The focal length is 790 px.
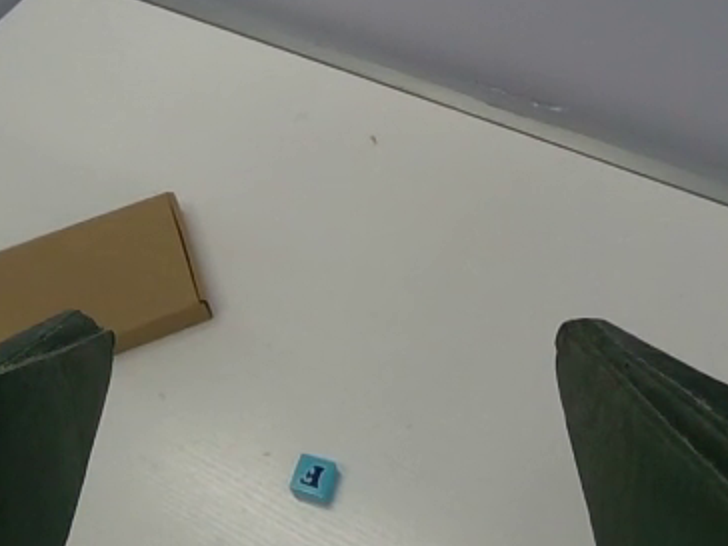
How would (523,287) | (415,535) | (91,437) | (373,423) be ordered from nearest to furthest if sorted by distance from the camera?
(91,437) < (415,535) < (373,423) < (523,287)

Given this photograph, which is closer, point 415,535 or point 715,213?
point 415,535

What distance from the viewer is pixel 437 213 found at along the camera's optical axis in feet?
2.451

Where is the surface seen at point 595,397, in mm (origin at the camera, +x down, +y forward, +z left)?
(20, 129, -37)

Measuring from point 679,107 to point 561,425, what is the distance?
1.032 ft

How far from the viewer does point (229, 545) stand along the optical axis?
0.607m

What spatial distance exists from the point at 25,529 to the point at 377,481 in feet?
1.738

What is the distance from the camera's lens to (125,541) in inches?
24.21

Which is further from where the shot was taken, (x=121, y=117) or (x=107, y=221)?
(x=121, y=117)

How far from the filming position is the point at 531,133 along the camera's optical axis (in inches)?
31.16

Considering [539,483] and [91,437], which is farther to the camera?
[539,483]

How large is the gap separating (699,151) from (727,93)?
8.0cm

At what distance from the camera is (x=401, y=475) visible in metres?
0.624

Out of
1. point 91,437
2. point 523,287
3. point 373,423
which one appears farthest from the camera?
point 523,287

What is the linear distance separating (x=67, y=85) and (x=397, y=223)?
1.421 feet

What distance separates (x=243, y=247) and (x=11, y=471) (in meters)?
0.646

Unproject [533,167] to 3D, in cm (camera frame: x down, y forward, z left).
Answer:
(-10.4, 76.7, -16.5)

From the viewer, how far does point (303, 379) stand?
2.202 feet

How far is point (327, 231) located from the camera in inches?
29.44

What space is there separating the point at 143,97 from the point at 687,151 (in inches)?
22.57

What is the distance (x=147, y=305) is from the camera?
2.259 feet

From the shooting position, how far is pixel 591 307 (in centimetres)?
68.5

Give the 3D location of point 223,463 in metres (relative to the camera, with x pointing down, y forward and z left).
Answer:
(0.152, 0.640, 0.114)
